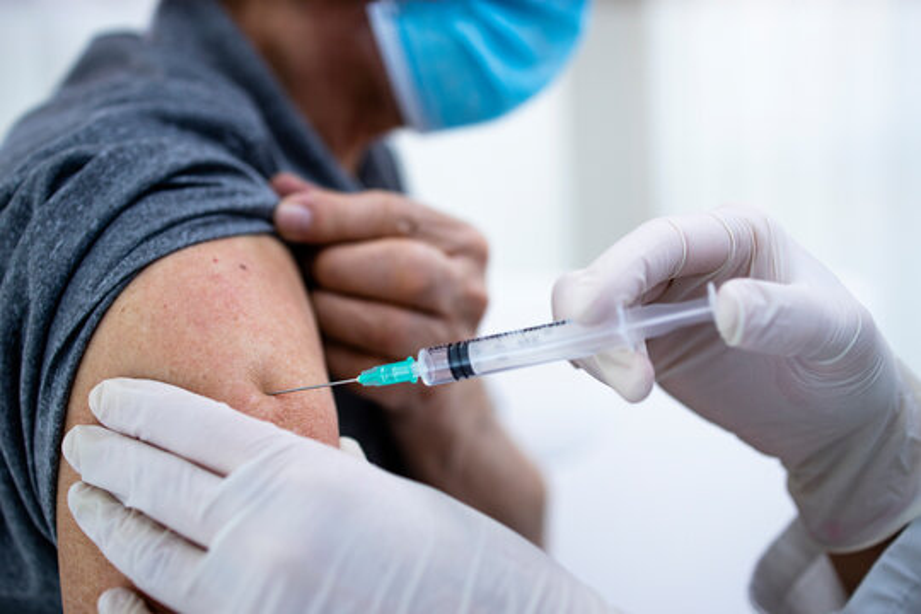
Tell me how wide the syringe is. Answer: around 0.4 inches
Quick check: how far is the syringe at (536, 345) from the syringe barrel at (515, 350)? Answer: around 0.3 inches
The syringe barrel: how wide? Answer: around 0.5 inches
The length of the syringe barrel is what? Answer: around 2.6 inches
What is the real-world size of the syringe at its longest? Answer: around 5.6 inches
